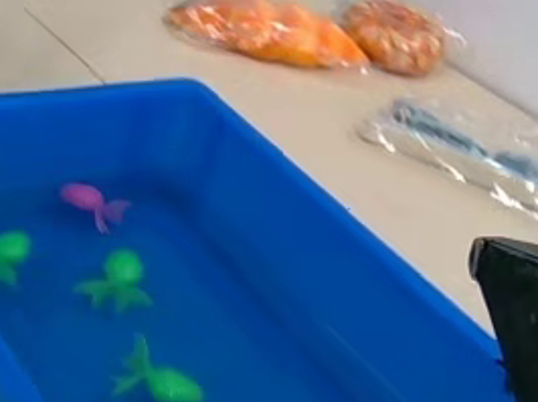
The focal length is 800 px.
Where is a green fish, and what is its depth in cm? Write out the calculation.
Pixel: (168, 384)
Opposite edges: (126, 365), (194, 382)
Apparent size = √((194 - 126)² + (382 - 365)²) = 70 px
True size ≈ 3.0 cm
Distance from the camera = focal length · true size / apparent size = 800 · 3.0 / 70 = 34.3 cm
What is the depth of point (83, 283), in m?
0.371
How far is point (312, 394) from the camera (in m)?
0.347
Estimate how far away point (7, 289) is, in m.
0.355
